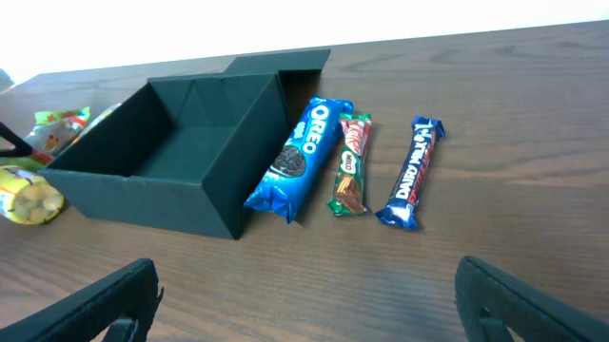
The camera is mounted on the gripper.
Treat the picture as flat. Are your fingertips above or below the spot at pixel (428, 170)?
below
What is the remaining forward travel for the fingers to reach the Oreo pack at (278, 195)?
0.167 m
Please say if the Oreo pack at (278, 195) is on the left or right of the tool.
left
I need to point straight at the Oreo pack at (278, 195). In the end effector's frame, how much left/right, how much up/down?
left: 0.022 m and down: 0.063 m
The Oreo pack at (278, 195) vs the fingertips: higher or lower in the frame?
higher
